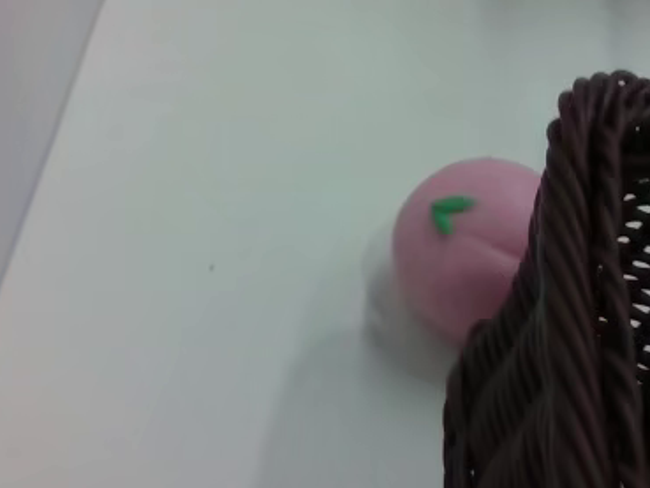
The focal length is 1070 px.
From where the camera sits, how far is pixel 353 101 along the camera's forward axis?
0.50 m

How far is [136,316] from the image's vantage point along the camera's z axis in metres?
0.42

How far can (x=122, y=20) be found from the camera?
0.51 metres

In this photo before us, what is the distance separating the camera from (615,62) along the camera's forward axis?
1.731 feet

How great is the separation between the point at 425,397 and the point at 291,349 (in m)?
0.06

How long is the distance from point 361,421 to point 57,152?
179 mm

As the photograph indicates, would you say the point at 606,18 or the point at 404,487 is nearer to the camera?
the point at 404,487

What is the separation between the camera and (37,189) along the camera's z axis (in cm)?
45.4

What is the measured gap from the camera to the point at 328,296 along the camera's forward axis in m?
0.43

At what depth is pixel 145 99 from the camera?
1.585ft

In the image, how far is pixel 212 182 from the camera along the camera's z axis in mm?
460

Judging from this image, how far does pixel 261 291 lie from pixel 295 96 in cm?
10.8

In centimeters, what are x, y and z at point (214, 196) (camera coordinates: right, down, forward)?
(-4.7, -2.0, 45.6)

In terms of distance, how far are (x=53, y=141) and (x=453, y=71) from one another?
18.9 cm

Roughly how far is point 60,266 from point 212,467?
107 millimetres

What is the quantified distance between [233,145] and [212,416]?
13.1 cm

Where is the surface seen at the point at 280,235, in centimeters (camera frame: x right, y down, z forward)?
(-1.8, -0.4, 44.8)

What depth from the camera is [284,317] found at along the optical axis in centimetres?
42.5

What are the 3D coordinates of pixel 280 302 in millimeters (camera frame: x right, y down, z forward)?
(-18, 23, 429)
